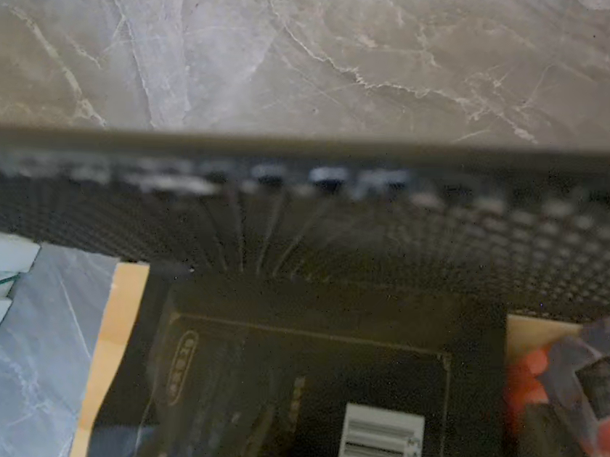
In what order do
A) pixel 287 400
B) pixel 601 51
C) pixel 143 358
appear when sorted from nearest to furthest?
1. pixel 287 400
2. pixel 143 358
3. pixel 601 51

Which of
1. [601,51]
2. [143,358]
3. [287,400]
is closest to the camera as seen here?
[287,400]

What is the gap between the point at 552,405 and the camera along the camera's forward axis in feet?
0.291

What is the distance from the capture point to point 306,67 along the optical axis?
0.322 metres

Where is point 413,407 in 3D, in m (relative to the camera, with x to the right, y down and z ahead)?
(0.022, 0.032, 0.100)

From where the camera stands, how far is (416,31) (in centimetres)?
29.7

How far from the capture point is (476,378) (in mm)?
97

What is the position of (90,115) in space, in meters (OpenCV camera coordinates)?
(-0.151, -0.079, 0.378)

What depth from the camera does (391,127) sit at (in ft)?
0.964

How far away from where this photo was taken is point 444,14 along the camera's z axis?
0.958 feet

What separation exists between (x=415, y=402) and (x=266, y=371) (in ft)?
0.112

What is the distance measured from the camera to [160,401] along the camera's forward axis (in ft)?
0.422

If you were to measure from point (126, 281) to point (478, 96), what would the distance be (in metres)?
0.220

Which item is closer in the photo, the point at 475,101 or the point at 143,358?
the point at 143,358

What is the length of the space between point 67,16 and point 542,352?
0.428 metres

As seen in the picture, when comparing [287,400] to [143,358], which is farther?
[143,358]

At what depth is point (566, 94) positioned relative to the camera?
0.258m

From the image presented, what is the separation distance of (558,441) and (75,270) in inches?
13.28

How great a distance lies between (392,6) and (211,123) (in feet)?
0.469

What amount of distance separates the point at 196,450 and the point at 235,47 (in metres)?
0.278

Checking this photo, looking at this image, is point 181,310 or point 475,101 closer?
point 181,310

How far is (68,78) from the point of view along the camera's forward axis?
0.394m

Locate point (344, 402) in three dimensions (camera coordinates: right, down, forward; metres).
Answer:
(0.009, 0.033, 0.106)
